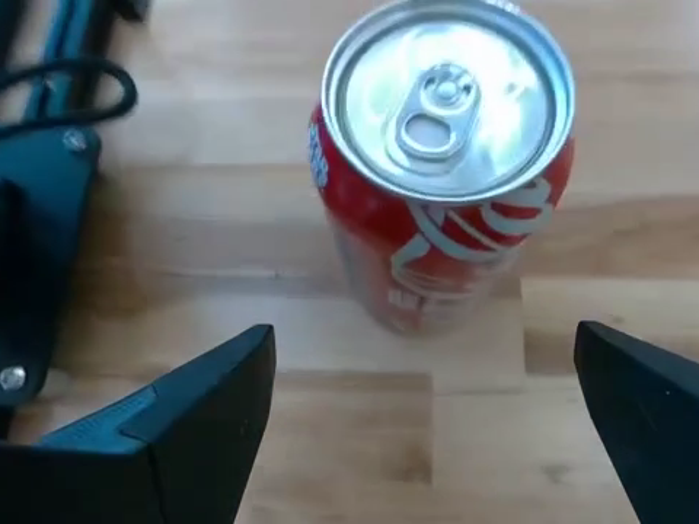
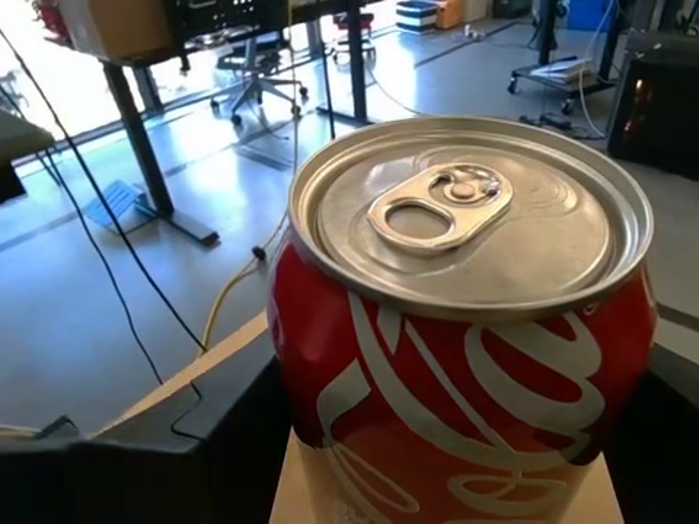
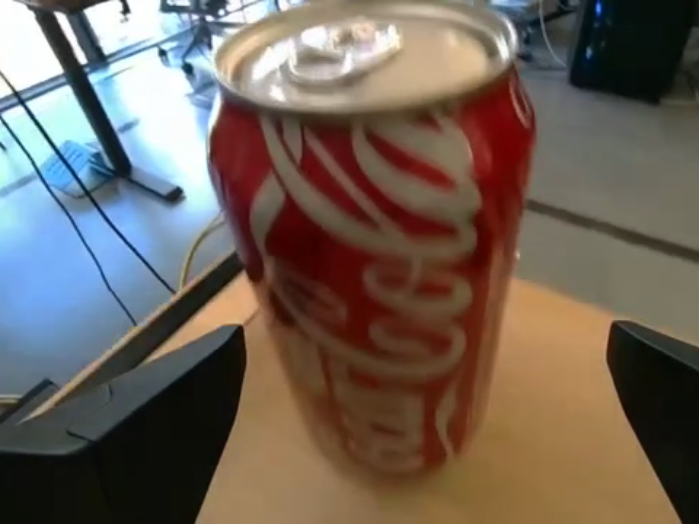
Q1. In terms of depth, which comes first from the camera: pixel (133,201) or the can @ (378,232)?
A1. The can @ (378,232).

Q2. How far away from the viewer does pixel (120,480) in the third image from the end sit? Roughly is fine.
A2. About 56 millimetres.

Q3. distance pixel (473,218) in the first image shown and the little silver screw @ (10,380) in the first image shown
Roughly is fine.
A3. About 189 millimetres.

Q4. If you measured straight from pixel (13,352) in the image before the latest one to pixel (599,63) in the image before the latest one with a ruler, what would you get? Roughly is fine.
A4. About 3574 millimetres.

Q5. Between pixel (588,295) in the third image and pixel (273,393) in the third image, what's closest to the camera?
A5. Pixel (273,393) in the third image.

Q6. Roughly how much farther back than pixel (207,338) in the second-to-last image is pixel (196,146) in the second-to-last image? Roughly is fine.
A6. About 1395 millimetres.

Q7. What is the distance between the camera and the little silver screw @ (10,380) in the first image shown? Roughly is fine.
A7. About 189 millimetres.

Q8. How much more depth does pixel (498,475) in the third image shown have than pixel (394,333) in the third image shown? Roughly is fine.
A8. About 48 millimetres.

